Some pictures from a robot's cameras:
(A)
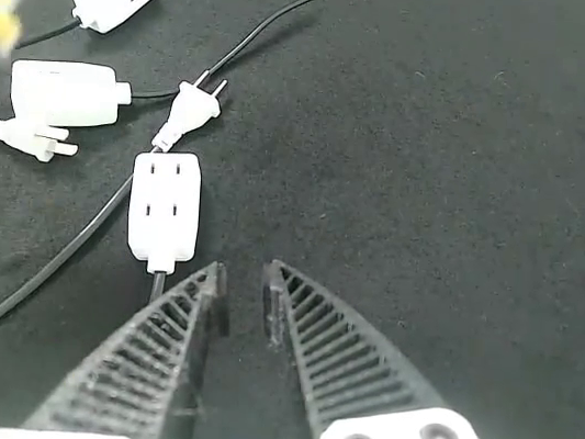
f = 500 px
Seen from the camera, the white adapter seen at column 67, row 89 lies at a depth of 24.3 centimeters.
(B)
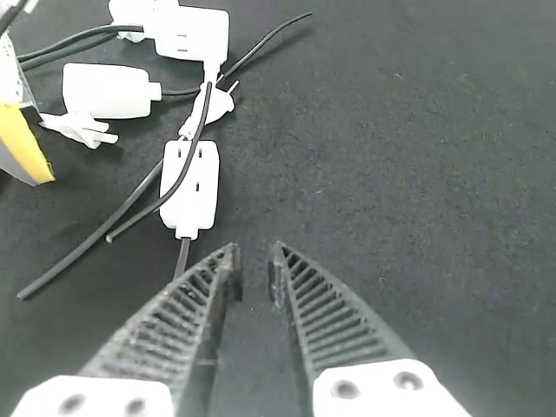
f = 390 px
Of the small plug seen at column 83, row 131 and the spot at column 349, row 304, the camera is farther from the small plug seen at column 83, row 131.
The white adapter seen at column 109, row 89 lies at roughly 24.0 centimeters from the camera.
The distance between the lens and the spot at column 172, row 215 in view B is 21.2 centimeters.
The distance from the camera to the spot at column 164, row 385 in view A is 9.0 centimeters.
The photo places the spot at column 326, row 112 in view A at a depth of 27.8 centimeters.
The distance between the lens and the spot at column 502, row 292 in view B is 21.7 centimeters.
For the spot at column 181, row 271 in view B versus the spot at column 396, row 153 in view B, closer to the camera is the spot at column 181, row 271 in view B.
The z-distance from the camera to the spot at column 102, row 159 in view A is 25.1 centimeters.
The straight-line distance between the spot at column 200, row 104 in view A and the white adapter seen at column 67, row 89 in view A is 6.6 centimeters.
